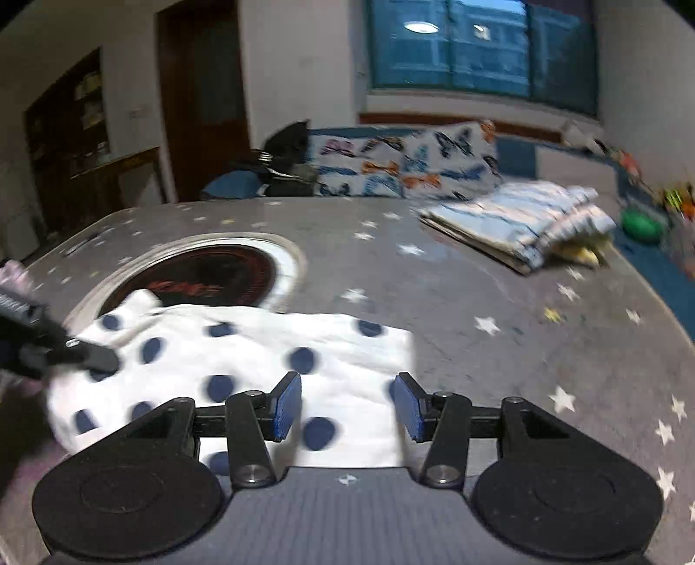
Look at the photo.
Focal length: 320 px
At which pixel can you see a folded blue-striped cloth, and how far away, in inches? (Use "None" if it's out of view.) [521, 226], 13.0 inches
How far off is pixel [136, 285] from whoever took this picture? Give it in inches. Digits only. 13.7
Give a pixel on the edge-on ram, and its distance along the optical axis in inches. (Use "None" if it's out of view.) None
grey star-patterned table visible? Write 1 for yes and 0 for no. 1
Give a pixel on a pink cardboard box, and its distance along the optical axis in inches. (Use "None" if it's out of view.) None
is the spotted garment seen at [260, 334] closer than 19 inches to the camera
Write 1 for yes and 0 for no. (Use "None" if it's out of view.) 1
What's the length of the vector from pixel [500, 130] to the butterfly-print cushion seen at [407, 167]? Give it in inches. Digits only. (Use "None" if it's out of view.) 32.5
